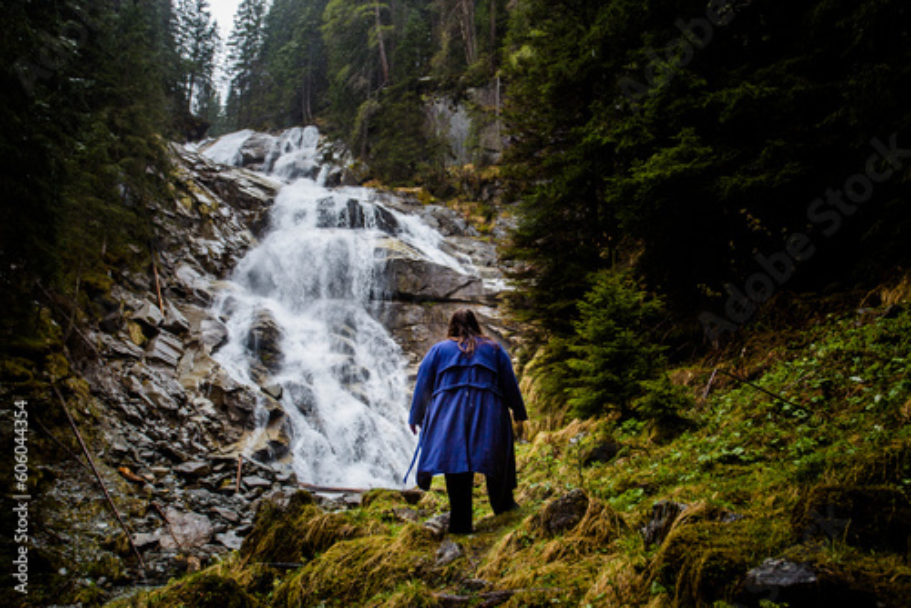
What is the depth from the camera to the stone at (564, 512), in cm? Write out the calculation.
Edges: (541, 528), (588, 499)
Real span parallel to the image plane ≈ 34.9 cm
Span in pixels = √((588 − 541)² + (528 − 499)²) = 55 px
Focal length ≈ 460 px
Distance from the camera = focal length × real span / span in pixels = 460 × 34.9 / 55 = 291.9 cm
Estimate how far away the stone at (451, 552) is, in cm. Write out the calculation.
Edges: (435, 552), (463, 552)
Real span parallel to the image plane ≈ 19.0 cm
Span in pixels = 463 − 435 = 28 px
Distance from the camera = focal length × real span / span in pixels = 460 × 19.0 / 28 = 312.1 cm
